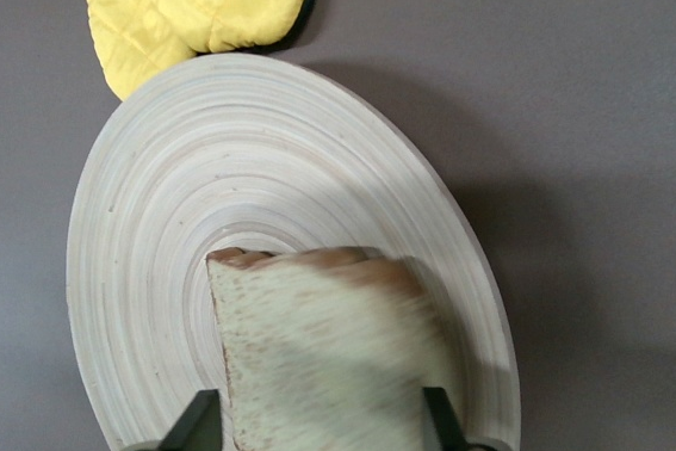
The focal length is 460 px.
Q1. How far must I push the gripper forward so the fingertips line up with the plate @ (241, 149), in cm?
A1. 8.3

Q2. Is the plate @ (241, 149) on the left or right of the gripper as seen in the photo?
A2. left

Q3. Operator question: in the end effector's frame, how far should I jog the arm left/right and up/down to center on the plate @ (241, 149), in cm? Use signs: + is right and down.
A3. [-4.4, -9.6]

